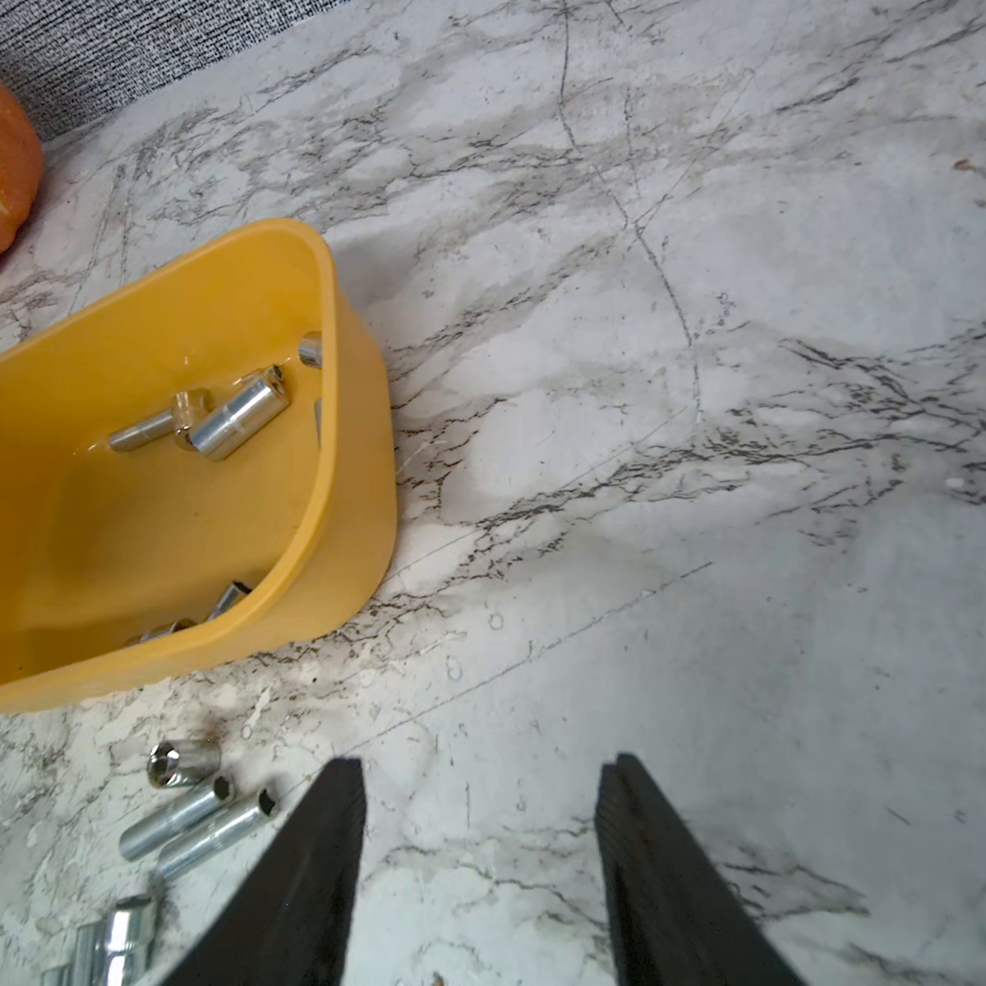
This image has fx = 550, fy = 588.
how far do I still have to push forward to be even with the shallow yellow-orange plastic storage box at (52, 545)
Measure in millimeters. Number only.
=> 191
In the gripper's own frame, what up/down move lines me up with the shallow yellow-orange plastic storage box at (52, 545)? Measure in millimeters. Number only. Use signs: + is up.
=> -77
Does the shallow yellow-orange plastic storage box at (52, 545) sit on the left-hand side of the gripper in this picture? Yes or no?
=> Yes.
